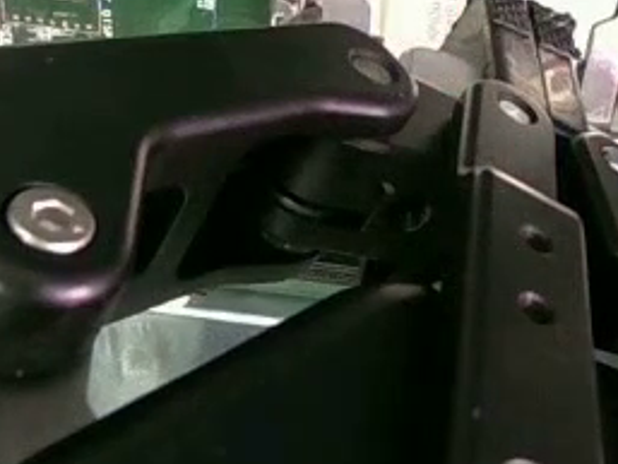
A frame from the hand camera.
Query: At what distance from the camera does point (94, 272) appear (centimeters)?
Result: Roughly 7 centimeters.
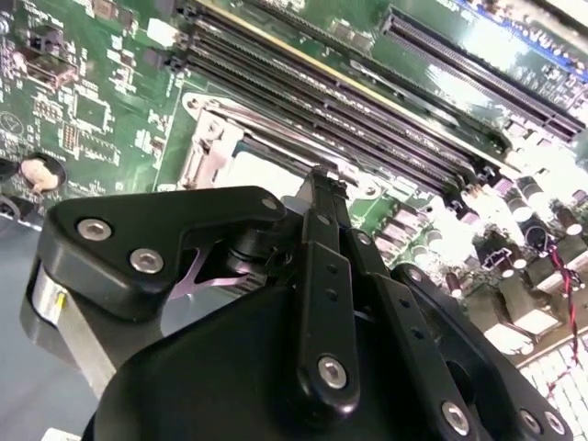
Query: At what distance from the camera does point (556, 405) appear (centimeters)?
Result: Roughly 17 centimeters.
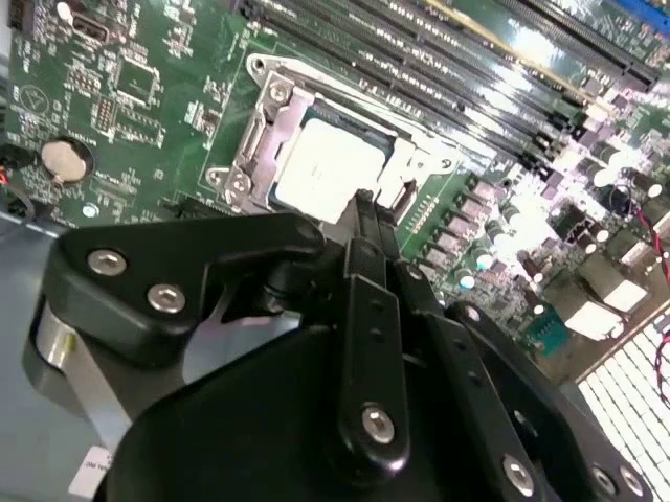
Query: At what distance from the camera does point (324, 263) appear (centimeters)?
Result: Roughly 11 centimeters.
